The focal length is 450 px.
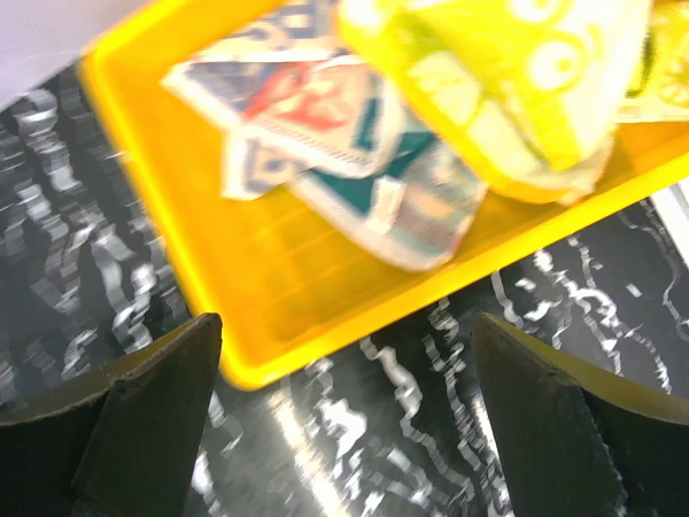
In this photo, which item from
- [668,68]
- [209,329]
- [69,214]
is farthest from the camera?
[69,214]

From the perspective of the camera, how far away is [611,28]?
235 mm

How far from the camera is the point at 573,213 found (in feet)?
0.80

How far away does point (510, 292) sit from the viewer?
309mm

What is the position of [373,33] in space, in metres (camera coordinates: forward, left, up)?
(0.271, -0.018, 0.135)

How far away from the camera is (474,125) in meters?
0.29

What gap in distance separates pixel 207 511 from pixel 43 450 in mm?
342

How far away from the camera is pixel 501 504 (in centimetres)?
31.2

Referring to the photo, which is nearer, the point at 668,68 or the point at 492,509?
the point at 668,68

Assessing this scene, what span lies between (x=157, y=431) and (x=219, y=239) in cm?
23.7

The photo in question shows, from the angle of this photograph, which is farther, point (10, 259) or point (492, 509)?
point (10, 259)

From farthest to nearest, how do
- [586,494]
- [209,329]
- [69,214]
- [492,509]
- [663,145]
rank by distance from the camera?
1. [69,214]
2. [492,509]
3. [663,145]
4. [209,329]
5. [586,494]

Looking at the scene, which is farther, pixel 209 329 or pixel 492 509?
pixel 492 509

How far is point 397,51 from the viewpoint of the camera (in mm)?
274

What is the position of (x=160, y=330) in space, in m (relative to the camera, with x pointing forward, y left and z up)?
(0.356, 0.146, -0.057)

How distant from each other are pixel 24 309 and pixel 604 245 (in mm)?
454

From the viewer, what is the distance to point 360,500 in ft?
1.08

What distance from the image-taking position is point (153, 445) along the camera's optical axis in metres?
0.10

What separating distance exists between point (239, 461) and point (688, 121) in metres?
0.39

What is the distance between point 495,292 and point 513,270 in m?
0.02

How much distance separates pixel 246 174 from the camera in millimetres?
328

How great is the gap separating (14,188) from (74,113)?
0.274 feet

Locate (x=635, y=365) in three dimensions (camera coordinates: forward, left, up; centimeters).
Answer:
(29.6, -19.6, -7.2)
